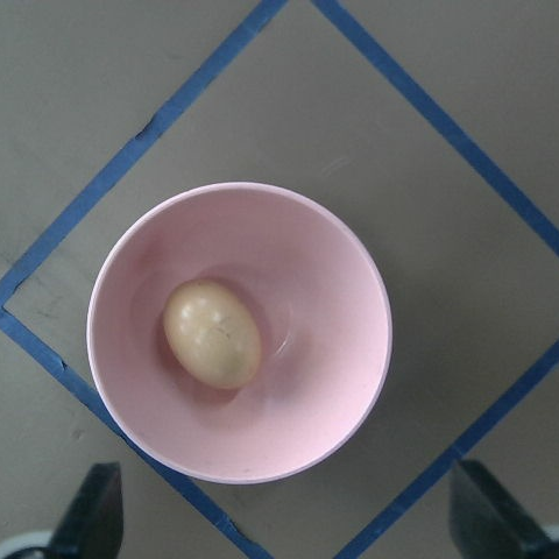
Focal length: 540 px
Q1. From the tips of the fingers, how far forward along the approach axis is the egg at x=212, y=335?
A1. 10.6 centimetres.

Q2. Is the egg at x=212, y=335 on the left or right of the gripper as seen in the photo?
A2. Left.

